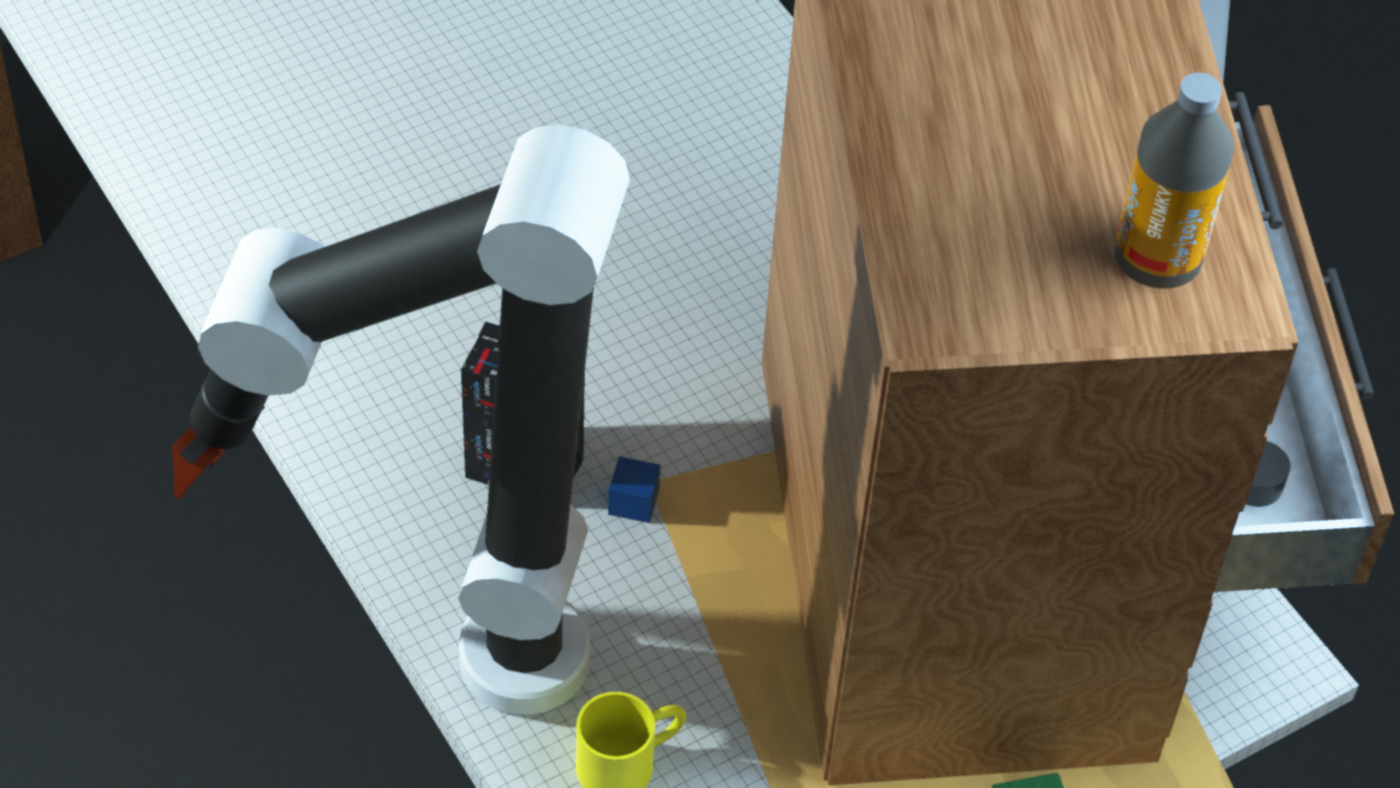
- How far is the bottle near (1175,187) from me, looking through this camera?
A: 7.1 feet
B: 10.3 feet
C: 21.8 feet
D: 15.0 feet
- A: 7.1 feet
- Is the gap between the camera and point (844,702) smaller than 20 feet?
A: Yes
B: No
- A: Yes
- At what distance from the camera does the block near (634,489) appear?
A: 6.3 feet
B: 3.0 feet
C: 4.3 feet
D: 9.2 feet
- D: 9.2 feet
